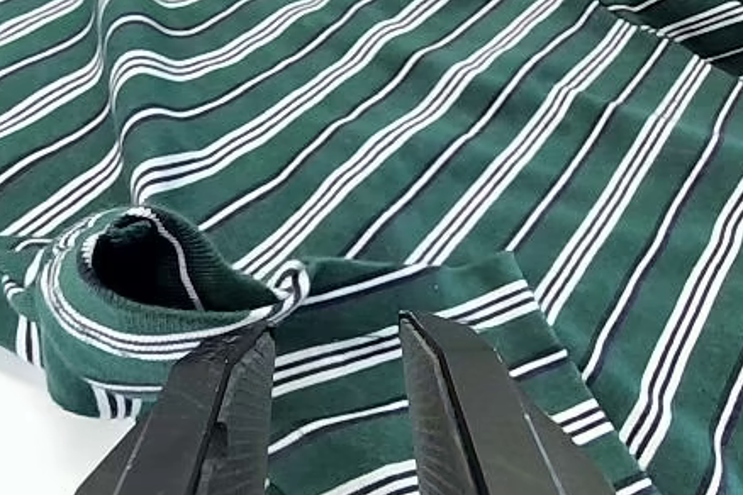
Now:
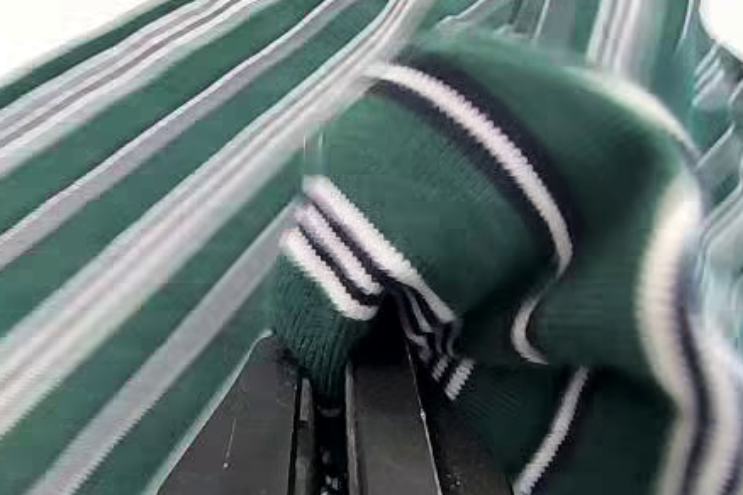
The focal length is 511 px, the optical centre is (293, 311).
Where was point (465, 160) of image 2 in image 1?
moved
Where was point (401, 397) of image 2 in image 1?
on the gripper
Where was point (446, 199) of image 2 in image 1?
moved
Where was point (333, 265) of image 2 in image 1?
moved
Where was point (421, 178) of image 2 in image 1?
moved
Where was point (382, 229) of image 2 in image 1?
moved
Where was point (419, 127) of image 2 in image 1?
moved
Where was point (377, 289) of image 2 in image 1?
moved
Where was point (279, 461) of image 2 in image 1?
on the gripper
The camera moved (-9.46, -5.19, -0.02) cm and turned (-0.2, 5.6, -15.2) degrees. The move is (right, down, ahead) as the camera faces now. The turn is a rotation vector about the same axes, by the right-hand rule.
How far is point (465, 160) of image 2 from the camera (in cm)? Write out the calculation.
Same point in image 1: it moved, so can't triangulate
Depth ≈ 6.4 cm
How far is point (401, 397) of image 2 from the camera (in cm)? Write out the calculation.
Same point in image 1: it moves with the camera, so can't triangulate
Depth ≈ 6.5 cm
